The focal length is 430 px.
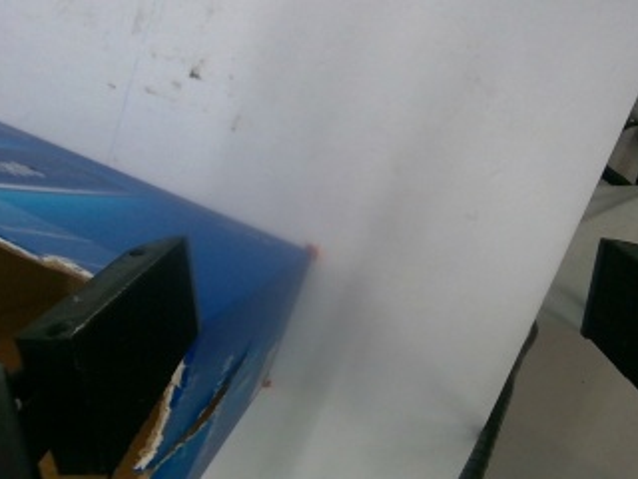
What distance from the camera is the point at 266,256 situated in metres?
0.234

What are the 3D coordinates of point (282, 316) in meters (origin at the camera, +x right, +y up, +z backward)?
(-0.021, -0.045, -0.254)

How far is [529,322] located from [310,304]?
14.0 cm

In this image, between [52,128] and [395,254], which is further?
[52,128]

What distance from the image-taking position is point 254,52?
0.900 feet

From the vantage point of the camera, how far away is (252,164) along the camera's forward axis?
28.2cm

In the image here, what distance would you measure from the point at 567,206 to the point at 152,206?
24.0cm

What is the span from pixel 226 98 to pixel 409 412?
236 mm

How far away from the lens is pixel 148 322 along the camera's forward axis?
0.273ft

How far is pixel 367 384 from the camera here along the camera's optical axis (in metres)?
0.285

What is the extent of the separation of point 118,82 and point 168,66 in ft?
0.119

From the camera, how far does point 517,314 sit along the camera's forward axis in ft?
0.863

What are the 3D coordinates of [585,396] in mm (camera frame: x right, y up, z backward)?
(583, -343, -905)

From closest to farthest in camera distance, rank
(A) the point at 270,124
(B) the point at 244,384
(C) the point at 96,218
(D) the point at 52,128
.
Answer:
(C) the point at 96,218 < (B) the point at 244,384 < (A) the point at 270,124 < (D) the point at 52,128

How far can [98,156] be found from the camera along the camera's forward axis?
0.301m

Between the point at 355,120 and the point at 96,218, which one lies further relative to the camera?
the point at 355,120

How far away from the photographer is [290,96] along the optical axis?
0.273m

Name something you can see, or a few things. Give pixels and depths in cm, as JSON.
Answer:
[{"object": "carton wall", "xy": [224, 290], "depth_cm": 16.6}]
